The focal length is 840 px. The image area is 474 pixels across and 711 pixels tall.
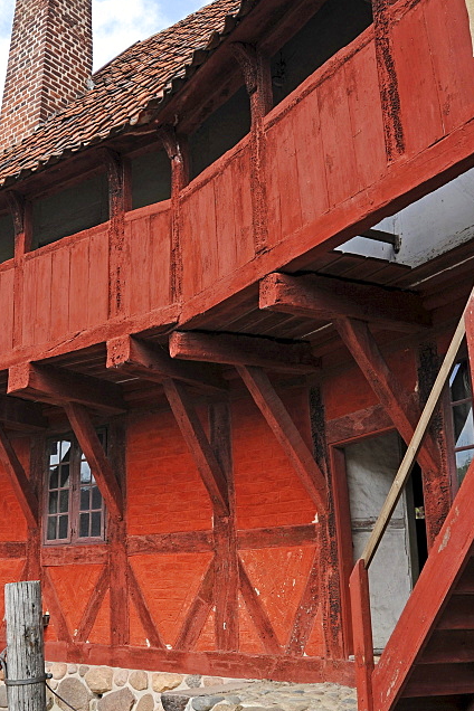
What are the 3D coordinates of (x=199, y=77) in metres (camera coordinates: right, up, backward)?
(-0.32, 2.34, -7.08)

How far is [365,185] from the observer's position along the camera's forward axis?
530 cm

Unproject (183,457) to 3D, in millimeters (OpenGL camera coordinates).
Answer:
(-565, -1086, -8839)

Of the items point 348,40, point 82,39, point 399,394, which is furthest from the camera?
point 82,39

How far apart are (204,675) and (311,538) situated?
72.9 inches

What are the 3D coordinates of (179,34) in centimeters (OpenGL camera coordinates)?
(-77, 426, -1115)

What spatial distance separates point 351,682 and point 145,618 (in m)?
2.71

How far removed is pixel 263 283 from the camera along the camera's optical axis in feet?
19.7

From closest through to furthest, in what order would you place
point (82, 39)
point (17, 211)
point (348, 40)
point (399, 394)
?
point (399, 394) → point (348, 40) → point (17, 211) → point (82, 39)

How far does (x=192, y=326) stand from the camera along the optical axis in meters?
7.00

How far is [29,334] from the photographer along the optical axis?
8.65m

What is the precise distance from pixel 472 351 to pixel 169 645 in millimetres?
5426

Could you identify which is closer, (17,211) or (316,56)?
(316,56)

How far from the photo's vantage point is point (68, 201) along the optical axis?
1033 centimetres

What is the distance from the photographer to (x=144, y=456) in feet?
30.3

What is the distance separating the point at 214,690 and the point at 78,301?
3.85 m

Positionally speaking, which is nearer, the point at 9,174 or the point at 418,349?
the point at 418,349

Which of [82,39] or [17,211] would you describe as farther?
[82,39]

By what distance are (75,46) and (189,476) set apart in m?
7.90

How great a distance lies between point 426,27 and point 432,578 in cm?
316

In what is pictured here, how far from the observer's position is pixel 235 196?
6673 millimetres

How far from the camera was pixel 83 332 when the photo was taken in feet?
26.6

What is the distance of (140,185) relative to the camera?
31.9 feet
